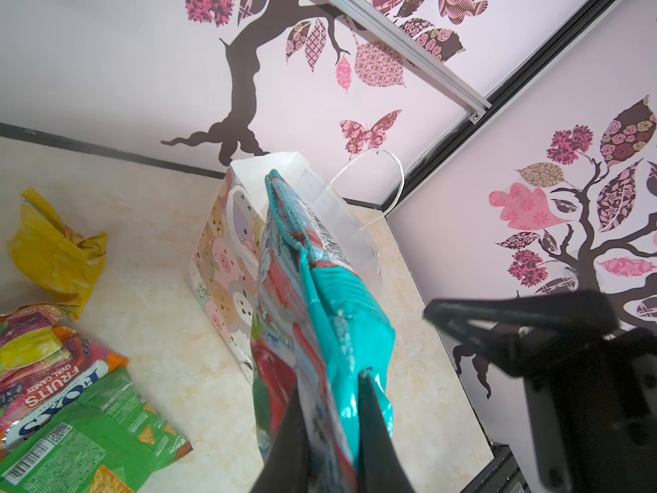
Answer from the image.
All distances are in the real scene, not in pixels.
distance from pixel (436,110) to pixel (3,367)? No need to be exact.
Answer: 92 centimeters.
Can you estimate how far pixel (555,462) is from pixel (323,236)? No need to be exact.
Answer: 16 centimeters.
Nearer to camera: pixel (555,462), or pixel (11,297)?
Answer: Pixel (555,462).
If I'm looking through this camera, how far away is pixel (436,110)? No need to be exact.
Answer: 76 centimeters.
